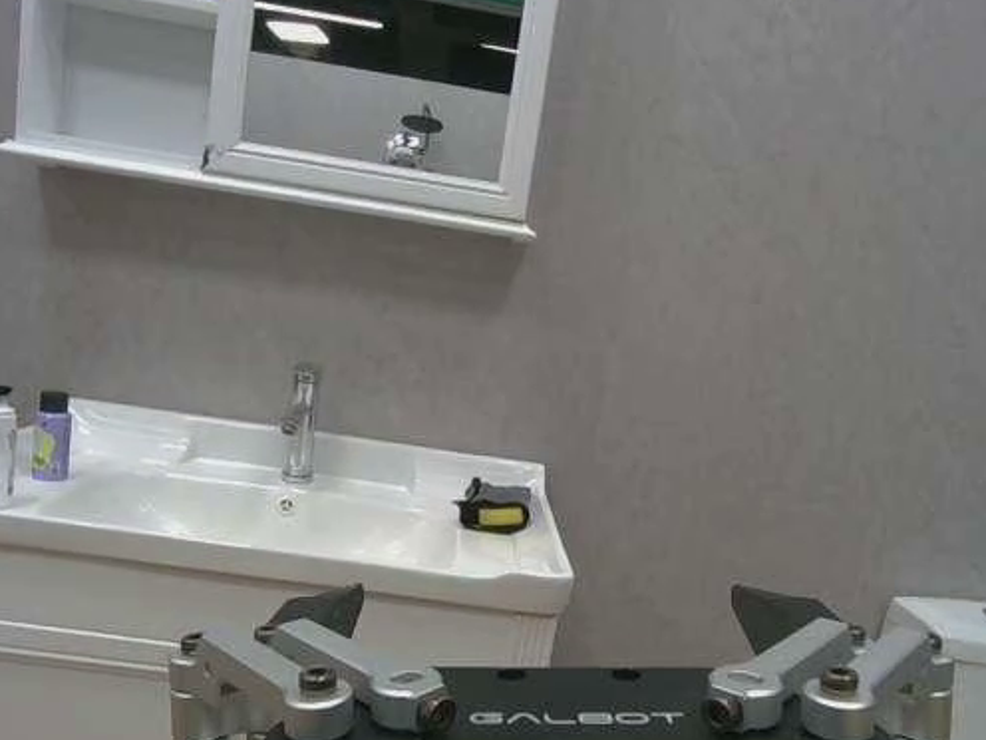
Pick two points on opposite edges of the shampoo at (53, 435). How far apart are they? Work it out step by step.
Actual size ≈ 12.8 cm
Opposite edges: (49, 481), (58, 392)
Size in the image = sqrt((58 - 49)^2 + (481 - 392)^2) = 89 px
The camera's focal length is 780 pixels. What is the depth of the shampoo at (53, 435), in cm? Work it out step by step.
Distance = focal length * actual size / size in the image = 780 * 12.8 / 89 = 112.2 cm
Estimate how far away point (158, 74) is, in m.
1.21
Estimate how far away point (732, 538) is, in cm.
139.8
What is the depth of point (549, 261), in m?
1.29
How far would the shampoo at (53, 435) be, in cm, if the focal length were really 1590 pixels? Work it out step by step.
Distance = focal length * actual size / size in the image = 1590 * 12.8 / 89 = 228.7 cm
